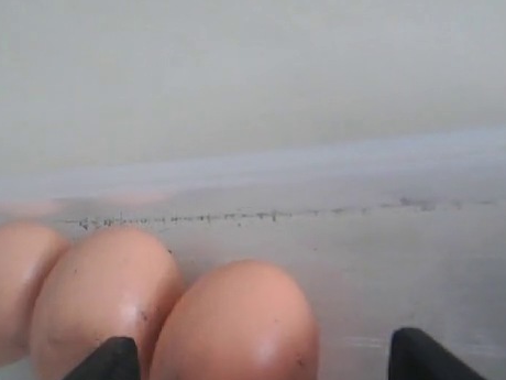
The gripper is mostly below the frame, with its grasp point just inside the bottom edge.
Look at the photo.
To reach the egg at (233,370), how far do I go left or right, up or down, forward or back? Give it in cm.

Left: 0.6 cm, up: 0.1 cm and forward: 0.1 cm.

